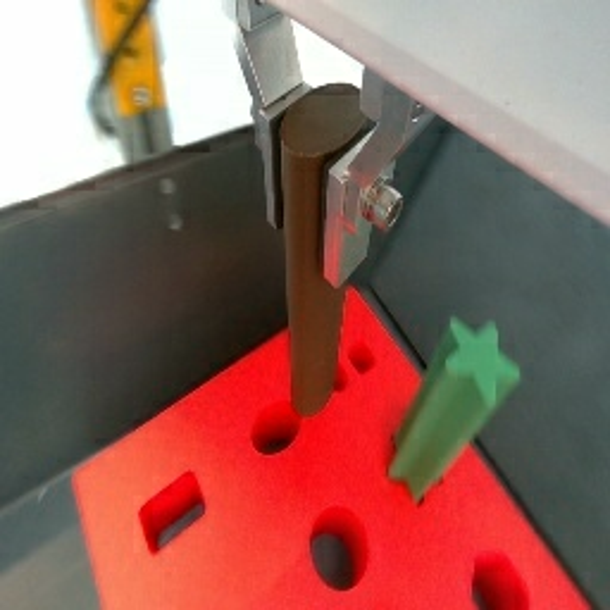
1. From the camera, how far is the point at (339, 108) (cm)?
12.6 centimeters
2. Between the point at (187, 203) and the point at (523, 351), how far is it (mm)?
271 millimeters
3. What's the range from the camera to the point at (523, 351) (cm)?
29.6 centimeters
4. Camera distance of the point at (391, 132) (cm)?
10.1 centimeters
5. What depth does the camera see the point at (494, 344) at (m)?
0.175 meters
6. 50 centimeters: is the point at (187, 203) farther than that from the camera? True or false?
false
